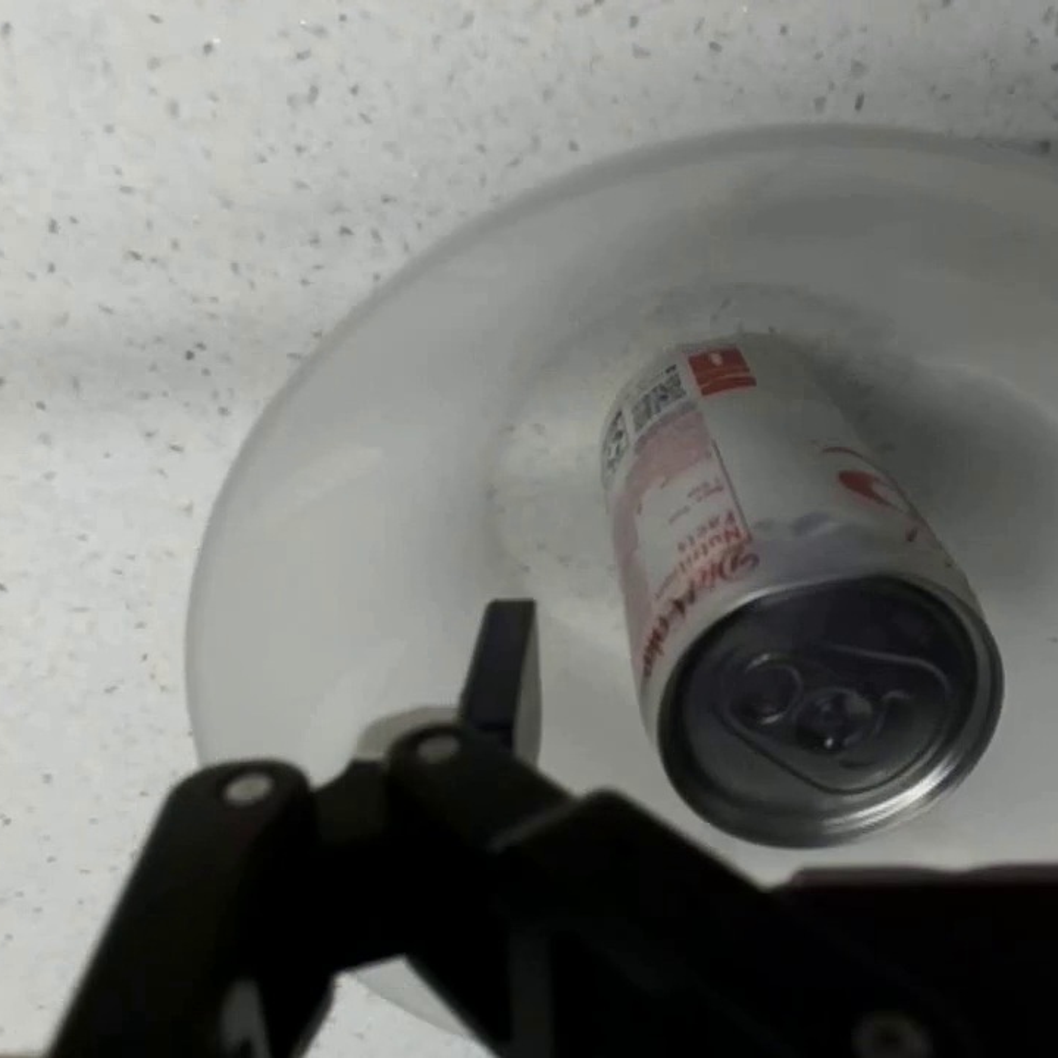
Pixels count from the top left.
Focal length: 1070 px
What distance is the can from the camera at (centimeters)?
17.4cm.
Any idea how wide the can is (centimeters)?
5.1cm.
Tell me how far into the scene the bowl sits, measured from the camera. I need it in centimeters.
19.6cm.
